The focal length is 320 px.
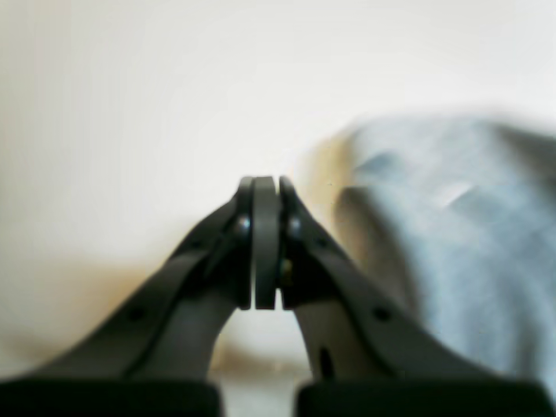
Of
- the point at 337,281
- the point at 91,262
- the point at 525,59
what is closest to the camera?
the point at 337,281

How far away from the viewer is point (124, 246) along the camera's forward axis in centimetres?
24.3

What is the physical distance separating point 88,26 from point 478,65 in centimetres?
29.0

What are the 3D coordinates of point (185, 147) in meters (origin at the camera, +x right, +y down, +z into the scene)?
(-0.069, -0.045, 0.229)

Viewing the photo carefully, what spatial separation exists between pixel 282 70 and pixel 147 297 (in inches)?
7.07

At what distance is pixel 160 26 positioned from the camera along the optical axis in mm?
234

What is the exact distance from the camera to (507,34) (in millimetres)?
168

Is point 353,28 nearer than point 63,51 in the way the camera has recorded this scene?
Yes

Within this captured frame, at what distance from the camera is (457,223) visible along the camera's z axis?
17.6 cm

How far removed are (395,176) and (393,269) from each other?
0.177ft

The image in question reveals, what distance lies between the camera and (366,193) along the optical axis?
0.192 meters

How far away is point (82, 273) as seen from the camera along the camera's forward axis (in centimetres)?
25.4

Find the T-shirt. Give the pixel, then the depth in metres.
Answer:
(494, 242), 0.171 metres

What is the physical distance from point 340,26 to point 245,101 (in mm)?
74

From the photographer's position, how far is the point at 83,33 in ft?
0.849

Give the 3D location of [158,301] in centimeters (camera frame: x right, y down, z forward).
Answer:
(-2.6, 2.0, 6.7)

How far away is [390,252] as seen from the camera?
7.39 inches
